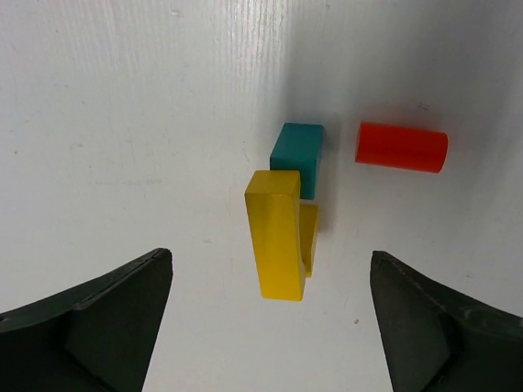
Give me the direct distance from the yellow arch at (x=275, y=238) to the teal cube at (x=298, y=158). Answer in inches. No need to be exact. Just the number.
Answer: 2
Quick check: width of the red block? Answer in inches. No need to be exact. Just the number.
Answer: 1
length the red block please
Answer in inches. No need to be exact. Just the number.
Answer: 2
